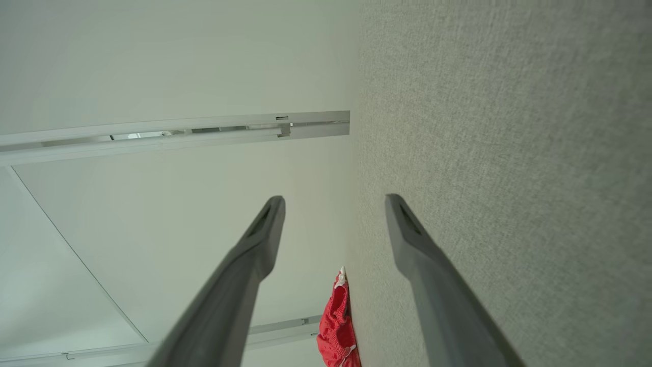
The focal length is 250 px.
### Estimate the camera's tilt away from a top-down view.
Approx. 77 deg.

